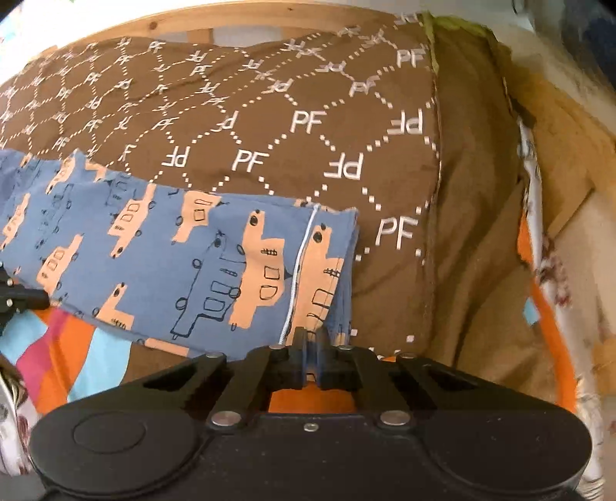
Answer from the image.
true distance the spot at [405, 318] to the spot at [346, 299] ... 40 millimeters.
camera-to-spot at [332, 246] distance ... 197 millimeters.
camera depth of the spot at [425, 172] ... 209 millimeters.
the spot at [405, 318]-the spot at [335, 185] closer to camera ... The spot at [405, 318].
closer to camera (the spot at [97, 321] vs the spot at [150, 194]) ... The spot at [97, 321].
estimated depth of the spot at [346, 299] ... 183 millimeters.
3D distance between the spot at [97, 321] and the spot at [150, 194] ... 148 millimeters.
